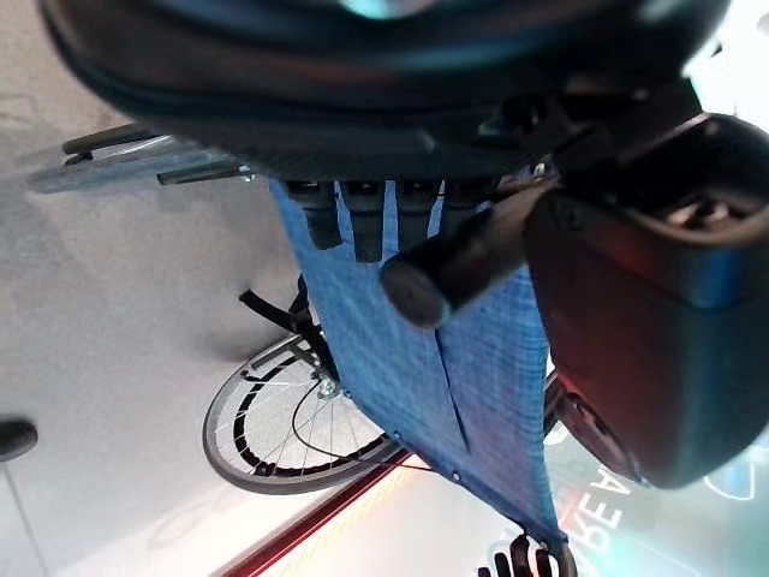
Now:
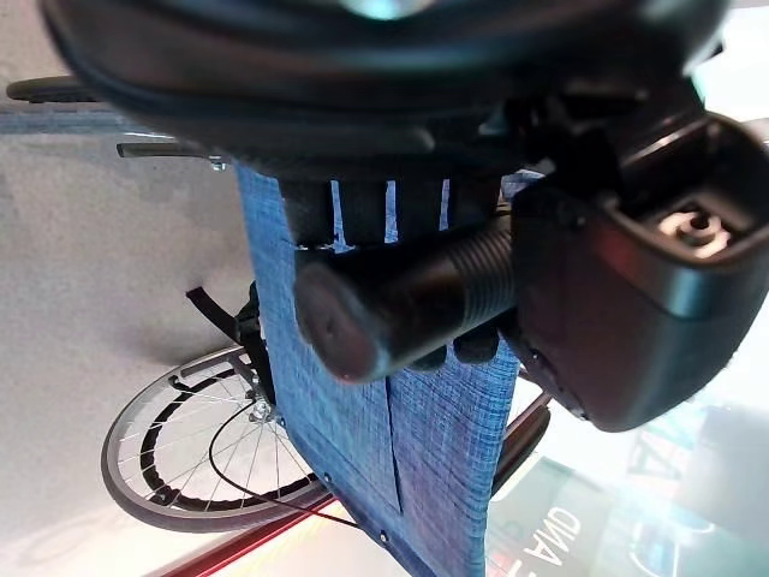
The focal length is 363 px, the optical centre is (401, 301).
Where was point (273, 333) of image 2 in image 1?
[327, 318]
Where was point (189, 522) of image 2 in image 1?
[290, 486]
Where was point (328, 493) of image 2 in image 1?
[401, 447]
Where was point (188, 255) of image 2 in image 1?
[233, 262]
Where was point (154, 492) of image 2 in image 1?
[254, 468]
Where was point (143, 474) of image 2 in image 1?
[241, 455]
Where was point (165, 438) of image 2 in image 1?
[251, 423]
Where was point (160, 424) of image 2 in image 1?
[244, 413]
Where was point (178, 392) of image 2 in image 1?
[251, 384]
